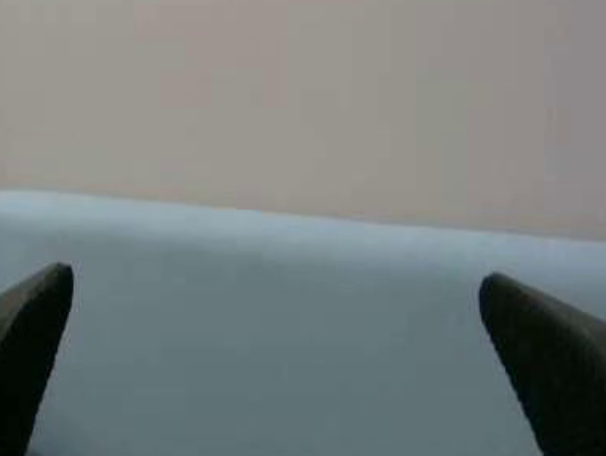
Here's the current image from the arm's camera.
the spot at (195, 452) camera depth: 801mm.
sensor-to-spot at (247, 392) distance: 766mm.
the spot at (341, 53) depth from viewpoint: 810mm.
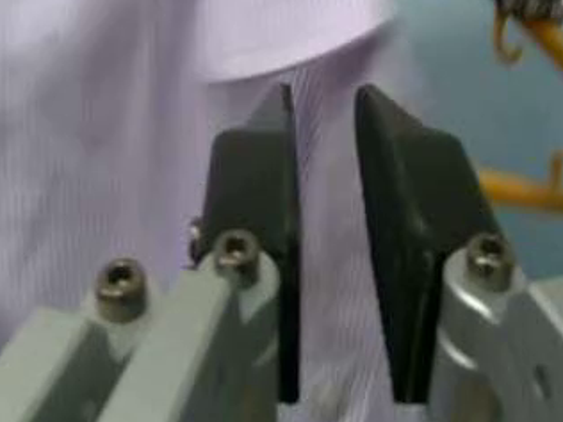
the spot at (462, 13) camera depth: 692mm.
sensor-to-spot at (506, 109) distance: 733mm.
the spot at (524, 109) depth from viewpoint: 721mm.
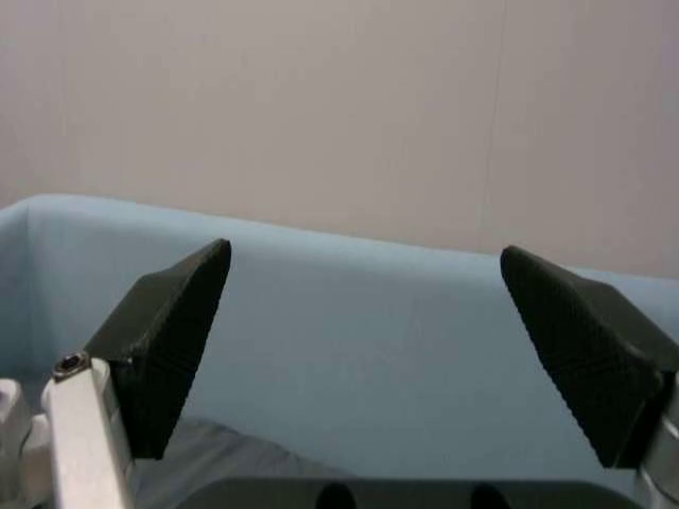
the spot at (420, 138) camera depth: 766mm.
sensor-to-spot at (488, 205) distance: 758mm.
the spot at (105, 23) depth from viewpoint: 872mm.
